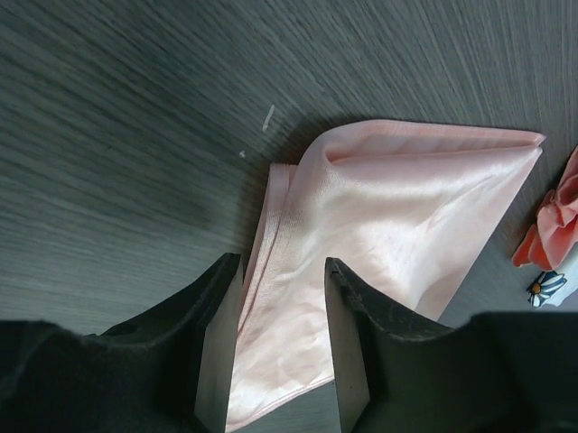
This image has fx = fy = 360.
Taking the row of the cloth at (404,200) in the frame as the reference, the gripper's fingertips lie below it.
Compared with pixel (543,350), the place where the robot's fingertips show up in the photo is higher.
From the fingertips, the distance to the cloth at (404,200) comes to 0.09 m.
